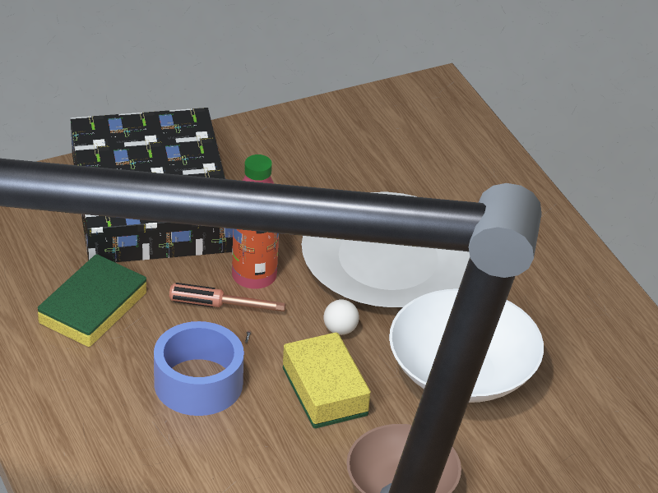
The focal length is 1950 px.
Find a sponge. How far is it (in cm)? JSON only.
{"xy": [326, 380], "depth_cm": 208.9}
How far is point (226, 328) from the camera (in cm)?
212.7
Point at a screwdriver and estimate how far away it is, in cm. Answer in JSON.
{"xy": [216, 297], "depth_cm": 220.7}
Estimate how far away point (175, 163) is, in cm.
232.5
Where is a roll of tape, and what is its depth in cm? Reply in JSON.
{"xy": [198, 389], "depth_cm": 206.5}
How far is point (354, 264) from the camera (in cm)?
228.3
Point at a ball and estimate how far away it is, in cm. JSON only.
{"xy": [341, 317], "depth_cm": 217.0}
